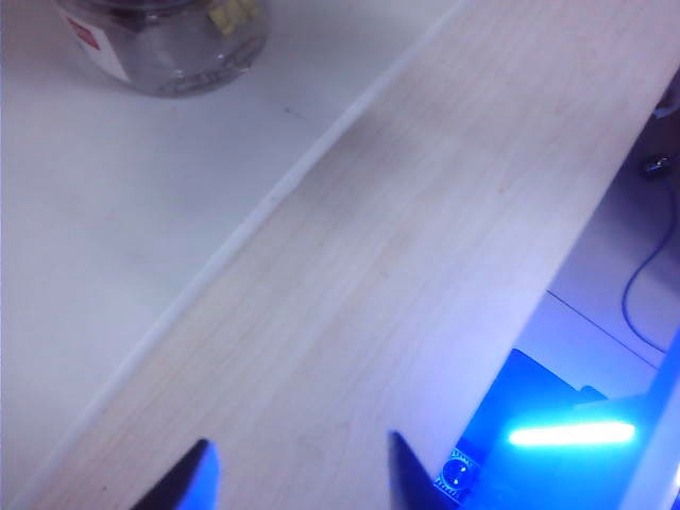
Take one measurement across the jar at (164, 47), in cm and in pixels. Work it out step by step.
Real span ~ 8.6 cm
Edge pixels: (81, 47), (261, 47)
Span in the image = 261 - 81 = 180 px
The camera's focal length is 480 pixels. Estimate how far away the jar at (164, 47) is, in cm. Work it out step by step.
Distance = focal length * real span / span in the image = 480 * 8.6 / 180 = 22.9 cm
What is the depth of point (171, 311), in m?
0.216
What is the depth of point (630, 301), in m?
1.168
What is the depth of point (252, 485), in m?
0.255
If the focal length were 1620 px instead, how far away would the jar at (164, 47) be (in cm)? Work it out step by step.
Distance = focal length * real span / span in the image = 1620 * 8.6 / 180 = 77.4 cm
